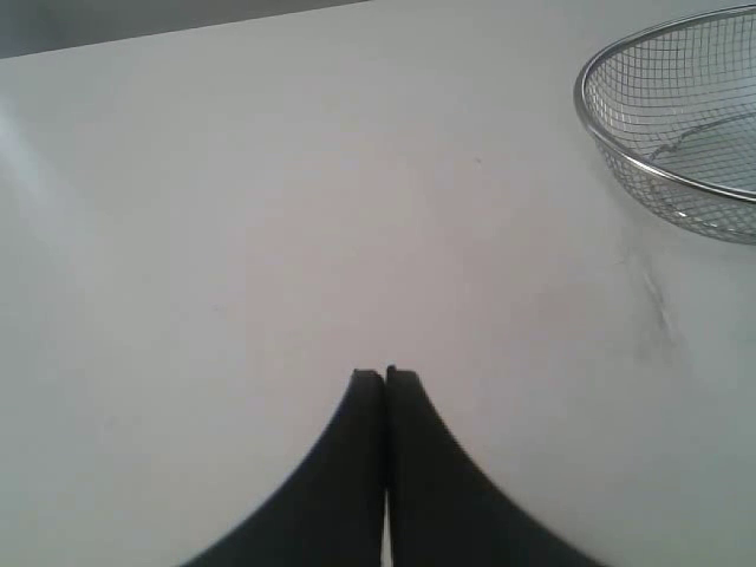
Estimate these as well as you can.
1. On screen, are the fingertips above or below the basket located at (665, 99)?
In the image, the fingertips are below the basket located at (665, 99).
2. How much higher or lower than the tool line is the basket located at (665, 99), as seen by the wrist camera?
Shift 3.0 cm up to line up.
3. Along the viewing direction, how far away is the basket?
I'd estimate 42.5 cm.
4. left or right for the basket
Should be right.
